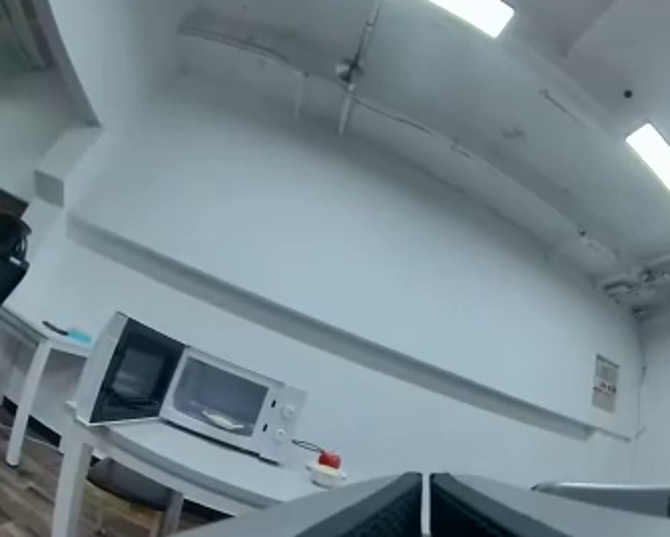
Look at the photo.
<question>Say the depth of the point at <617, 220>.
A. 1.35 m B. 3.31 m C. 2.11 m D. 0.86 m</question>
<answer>C. 2.11 m</answer>
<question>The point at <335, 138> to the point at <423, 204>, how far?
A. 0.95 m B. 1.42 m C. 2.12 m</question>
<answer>A. 0.95 m</answer>
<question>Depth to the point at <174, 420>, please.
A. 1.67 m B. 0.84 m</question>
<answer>B. 0.84 m</answer>
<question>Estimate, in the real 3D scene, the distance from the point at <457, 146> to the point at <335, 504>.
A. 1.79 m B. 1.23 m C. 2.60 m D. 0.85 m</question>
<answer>C. 2.60 m</answer>
